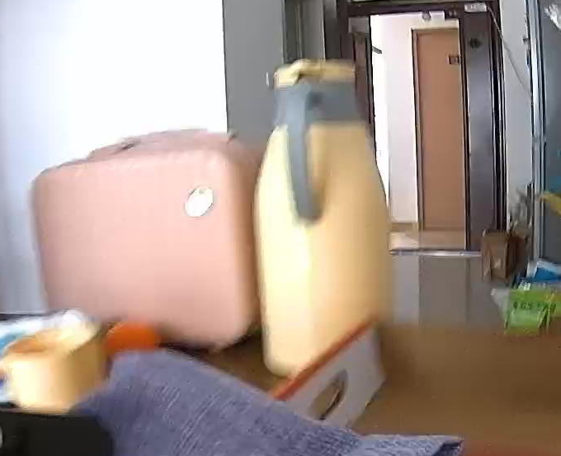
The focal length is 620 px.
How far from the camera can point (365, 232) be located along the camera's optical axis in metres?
0.595

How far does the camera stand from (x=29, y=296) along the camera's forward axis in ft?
12.059

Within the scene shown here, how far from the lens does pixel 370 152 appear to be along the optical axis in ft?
2.019

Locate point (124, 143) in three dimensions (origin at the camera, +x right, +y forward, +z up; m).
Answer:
(-0.204, 0.787, 0.115)

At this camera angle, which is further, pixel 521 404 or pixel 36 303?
pixel 36 303

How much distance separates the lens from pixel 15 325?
63.3cm

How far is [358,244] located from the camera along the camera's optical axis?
0.592m

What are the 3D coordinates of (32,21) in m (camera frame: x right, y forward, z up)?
(-1.496, 3.358, 1.293)

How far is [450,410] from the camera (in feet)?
1.621

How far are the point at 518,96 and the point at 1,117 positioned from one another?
11.950 feet

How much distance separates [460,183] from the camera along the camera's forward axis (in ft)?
16.389

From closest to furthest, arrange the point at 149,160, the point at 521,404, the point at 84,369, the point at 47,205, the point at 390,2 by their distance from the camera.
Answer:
the point at 521,404 → the point at 84,369 → the point at 149,160 → the point at 47,205 → the point at 390,2

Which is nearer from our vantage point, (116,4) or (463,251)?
(116,4)

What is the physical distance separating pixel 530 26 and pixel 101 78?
2.257 m

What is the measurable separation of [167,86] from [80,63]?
61.7 cm

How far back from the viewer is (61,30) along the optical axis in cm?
328.6

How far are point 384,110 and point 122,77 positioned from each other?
263.4 cm

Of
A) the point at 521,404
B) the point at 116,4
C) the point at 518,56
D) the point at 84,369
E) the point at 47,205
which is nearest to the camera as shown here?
the point at 521,404

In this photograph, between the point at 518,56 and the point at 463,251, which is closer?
the point at 518,56

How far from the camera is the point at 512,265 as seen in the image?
3.837 meters

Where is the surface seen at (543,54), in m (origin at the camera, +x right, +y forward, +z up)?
(1.296, 2.864, 0.936)

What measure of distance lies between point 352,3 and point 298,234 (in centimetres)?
458.3

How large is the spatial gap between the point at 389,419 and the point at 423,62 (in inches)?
192.89
